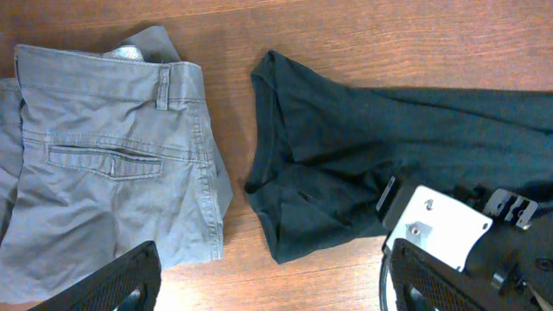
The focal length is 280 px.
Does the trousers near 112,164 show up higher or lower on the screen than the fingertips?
The trousers near 112,164 is higher in the picture.
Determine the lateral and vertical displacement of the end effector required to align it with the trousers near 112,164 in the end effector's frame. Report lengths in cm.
You'd move 17.6 cm left and 6.7 cm down.
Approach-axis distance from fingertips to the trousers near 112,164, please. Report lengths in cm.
Approx. 19.3 cm.
